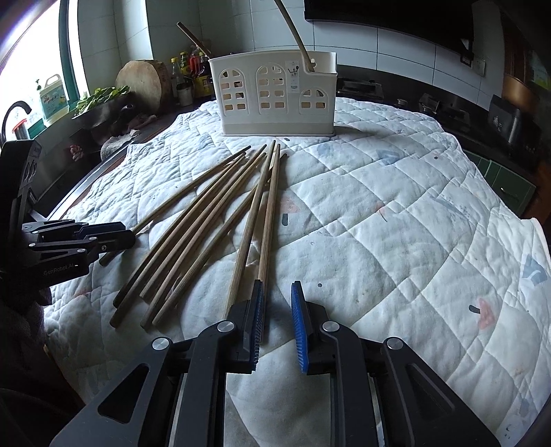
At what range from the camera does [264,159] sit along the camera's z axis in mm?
255

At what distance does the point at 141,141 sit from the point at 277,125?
1.415ft

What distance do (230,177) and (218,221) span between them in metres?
0.072

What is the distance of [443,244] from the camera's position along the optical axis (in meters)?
0.149

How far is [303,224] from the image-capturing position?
17.8cm

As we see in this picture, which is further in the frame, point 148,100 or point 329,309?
point 148,100

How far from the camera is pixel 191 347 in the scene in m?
0.070

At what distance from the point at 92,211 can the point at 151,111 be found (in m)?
0.672

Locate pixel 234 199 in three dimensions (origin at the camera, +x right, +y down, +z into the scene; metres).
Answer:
(-0.040, -0.034, 0.204)

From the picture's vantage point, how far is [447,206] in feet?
0.597

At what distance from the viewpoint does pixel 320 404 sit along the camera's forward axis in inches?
3.36

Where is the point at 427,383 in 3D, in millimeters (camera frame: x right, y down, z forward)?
(49, 48, 41)

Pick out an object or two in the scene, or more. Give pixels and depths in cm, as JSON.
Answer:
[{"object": "round wooden board", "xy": [143, 81], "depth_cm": 54.9}]

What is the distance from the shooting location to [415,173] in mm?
227

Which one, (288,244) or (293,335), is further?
(288,244)

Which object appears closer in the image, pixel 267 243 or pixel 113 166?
pixel 267 243

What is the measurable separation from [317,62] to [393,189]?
0.793 feet

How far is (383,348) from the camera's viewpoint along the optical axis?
63mm
